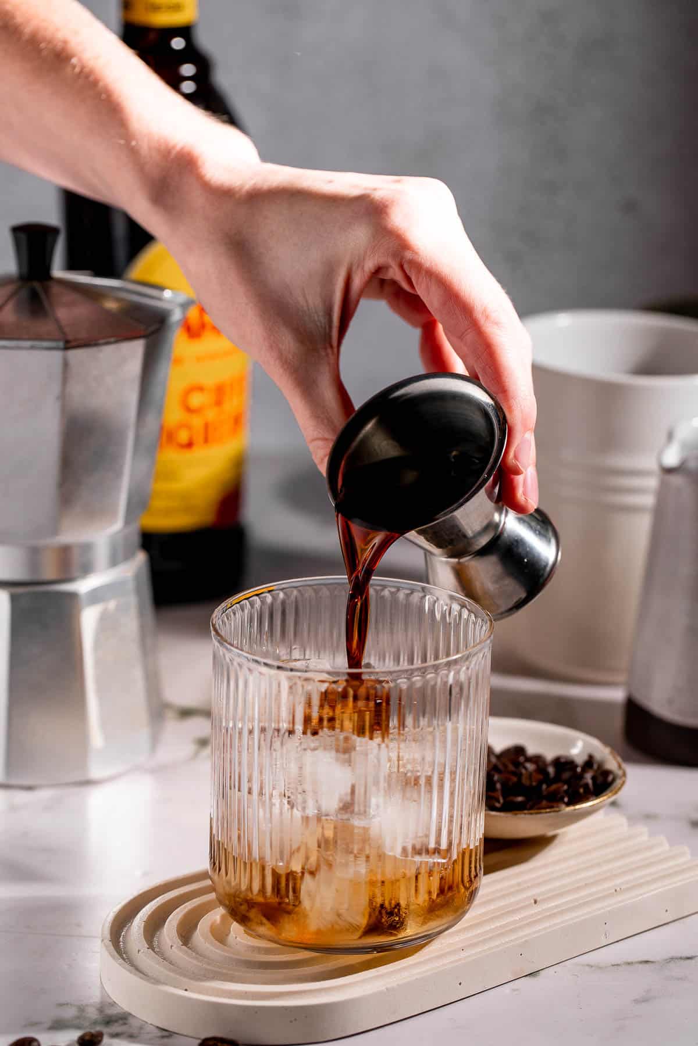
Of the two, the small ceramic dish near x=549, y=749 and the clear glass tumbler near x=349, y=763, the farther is the small ceramic dish.
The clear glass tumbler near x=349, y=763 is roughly 75 millimetres across.
